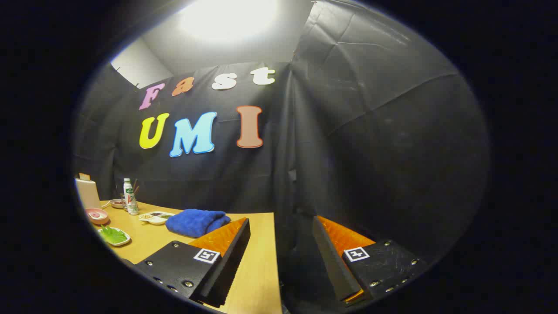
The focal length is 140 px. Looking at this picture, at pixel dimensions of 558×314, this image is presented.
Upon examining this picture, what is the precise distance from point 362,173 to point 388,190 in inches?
4.61

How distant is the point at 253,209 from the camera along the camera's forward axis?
2.075 ft

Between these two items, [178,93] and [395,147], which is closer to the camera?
[395,147]

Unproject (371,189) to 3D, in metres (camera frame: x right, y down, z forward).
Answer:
(0.289, 0.098, 0.395)

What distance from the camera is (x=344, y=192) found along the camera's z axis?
0.475 m

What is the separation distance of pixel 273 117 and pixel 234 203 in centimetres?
51.7

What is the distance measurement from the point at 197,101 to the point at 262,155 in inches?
21.14

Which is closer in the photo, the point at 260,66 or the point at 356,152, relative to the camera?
the point at 356,152

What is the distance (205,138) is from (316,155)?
0.541 meters

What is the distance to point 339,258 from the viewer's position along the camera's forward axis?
0.221 ft

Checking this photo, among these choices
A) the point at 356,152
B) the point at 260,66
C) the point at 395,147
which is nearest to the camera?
the point at 395,147

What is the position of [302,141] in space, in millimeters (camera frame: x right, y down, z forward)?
(87, -111, 629)

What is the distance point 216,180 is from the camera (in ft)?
2.048

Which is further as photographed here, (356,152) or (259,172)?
(259,172)

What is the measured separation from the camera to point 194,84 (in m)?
0.638

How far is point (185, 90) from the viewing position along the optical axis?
63.1cm

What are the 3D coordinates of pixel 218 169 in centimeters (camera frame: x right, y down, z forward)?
(-30.7, 3.6, 62.8)

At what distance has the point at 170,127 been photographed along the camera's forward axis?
1.975 feet

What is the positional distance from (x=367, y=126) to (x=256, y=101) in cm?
54.1

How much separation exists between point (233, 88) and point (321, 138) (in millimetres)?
570

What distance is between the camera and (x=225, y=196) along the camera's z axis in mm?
625

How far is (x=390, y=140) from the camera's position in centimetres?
35.4

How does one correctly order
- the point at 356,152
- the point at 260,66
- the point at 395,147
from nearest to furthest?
1. the point at 395,147
2. the point at 356,152
3. the point at 260,66
